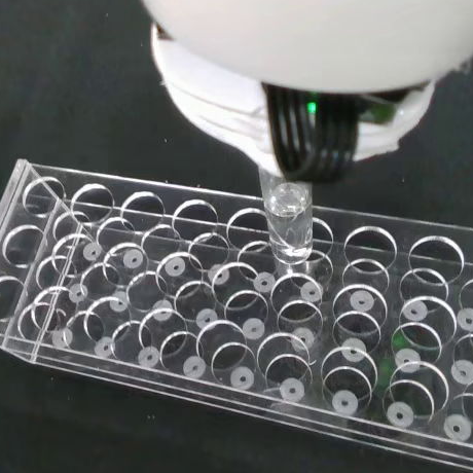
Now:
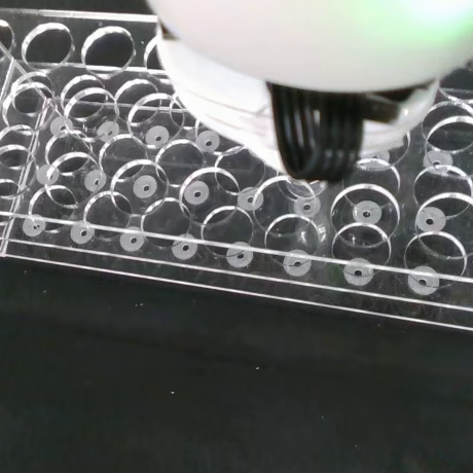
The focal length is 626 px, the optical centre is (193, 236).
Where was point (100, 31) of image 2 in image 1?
[136, 194]
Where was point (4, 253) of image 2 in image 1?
[35, 360]
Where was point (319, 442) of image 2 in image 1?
out of view
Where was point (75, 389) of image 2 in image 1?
out of view
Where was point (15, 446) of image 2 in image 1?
out of view
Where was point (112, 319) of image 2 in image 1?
[127, 428]
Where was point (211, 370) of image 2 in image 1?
out of view
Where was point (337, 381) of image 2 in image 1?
out of view
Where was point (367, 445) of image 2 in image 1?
out of view
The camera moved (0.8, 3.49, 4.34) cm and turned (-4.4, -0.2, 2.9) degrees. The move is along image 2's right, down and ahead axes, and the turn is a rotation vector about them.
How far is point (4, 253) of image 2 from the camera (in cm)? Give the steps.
Same point in image 1: (35, 360)
Lens distortion: small
Corrected for the turn = (35, 360) rotated by (4.4, 0.2, -2.9) degrees = (44, 318)
Shift in y = 318 - 253 = 65 px
Pixels from centre = 318 - 236 = 82 px
Depth = (focal length * move down - pixels from centre * move ahead) / shift = (626 * 3.49 - 82 * 4.34) / 65 = (2184.74 - 355.88) / 65 = 1828.86 / 65 = 28.1 cm
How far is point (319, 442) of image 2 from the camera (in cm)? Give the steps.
Same point in image 1: out of view, so can't triangulate
Depth: about 23.3 cm
